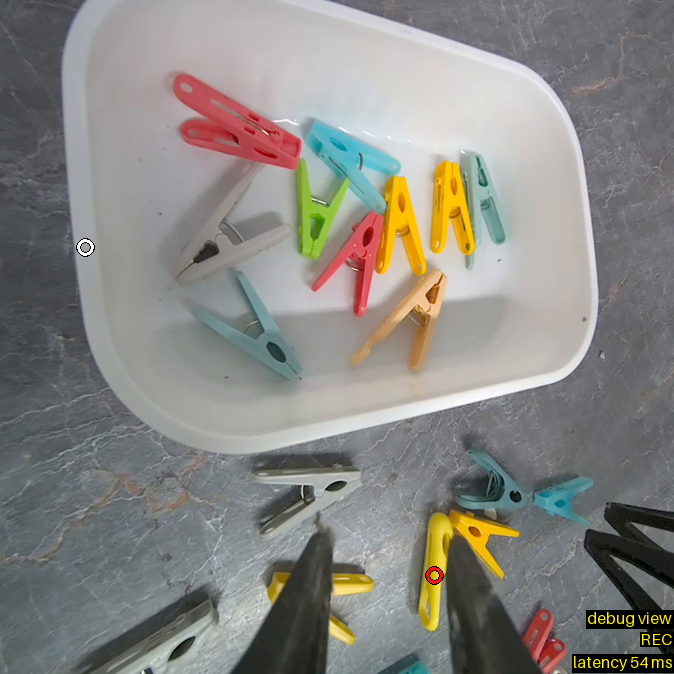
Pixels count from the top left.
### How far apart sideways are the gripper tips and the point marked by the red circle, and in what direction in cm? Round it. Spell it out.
right: one centimetre

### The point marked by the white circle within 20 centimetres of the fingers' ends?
yep

